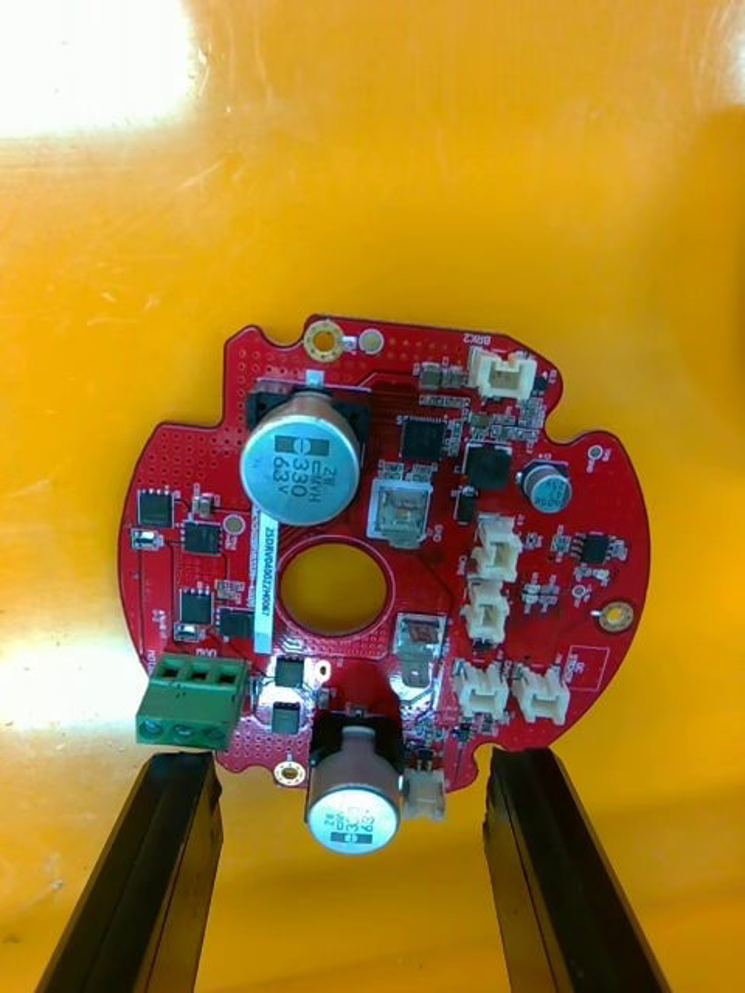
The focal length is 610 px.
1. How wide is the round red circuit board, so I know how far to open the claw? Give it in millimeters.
90 millimeters
